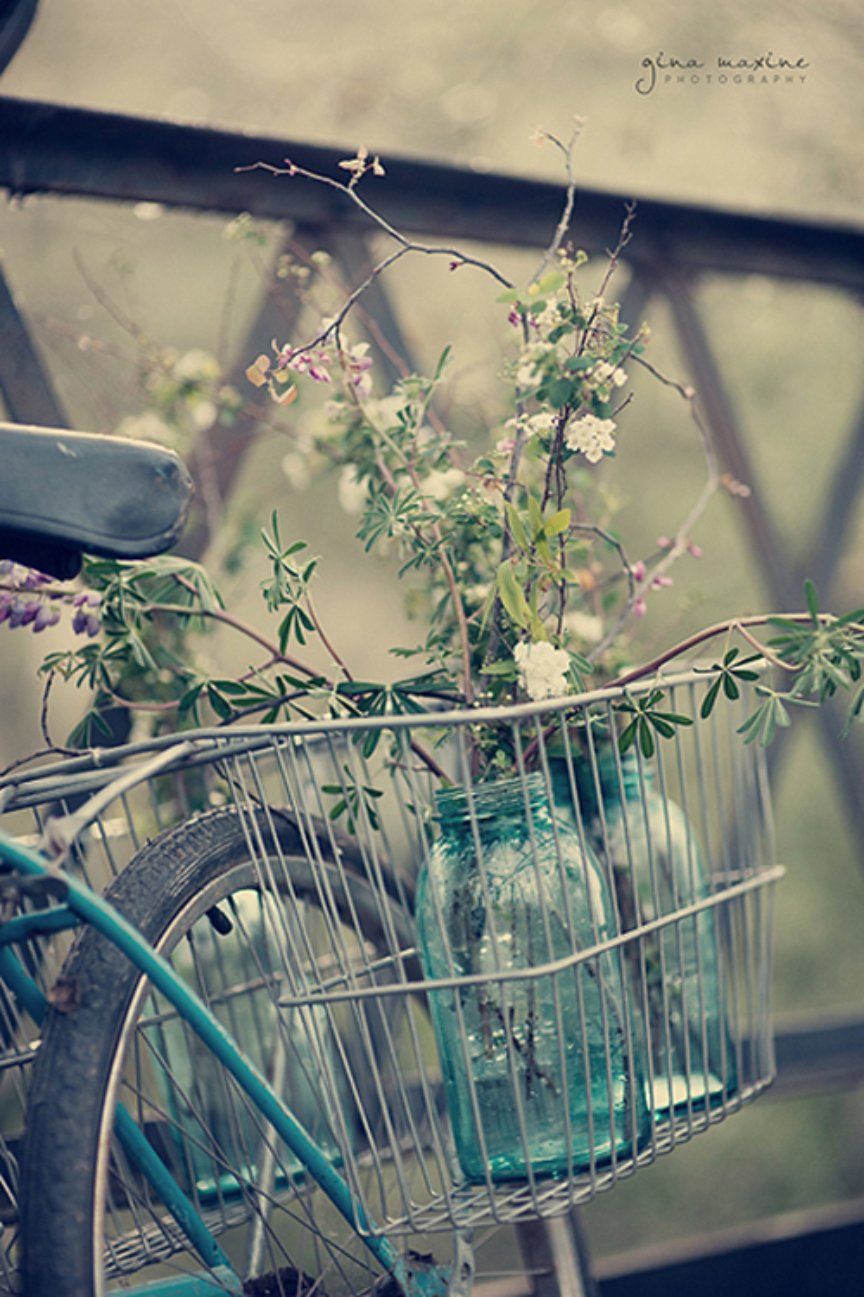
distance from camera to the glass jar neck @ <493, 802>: 950 millimeters
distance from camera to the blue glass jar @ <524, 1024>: 935 millimeters
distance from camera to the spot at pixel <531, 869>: 946 millimeters
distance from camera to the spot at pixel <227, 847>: 967 millimeters
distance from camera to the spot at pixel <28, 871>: 807 millimeters
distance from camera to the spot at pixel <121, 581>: 1064 millimeters
